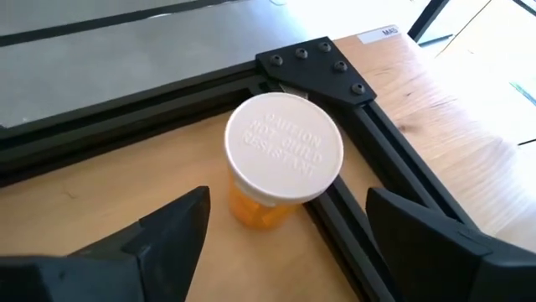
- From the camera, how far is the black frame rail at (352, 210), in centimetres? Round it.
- About 14 centimetres from the camera.
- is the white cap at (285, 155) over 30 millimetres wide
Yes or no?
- yes
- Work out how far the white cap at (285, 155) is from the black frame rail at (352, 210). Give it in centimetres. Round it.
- Estimated: 7 centimetres.
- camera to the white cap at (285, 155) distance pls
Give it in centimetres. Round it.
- Close to 10 centimetres.
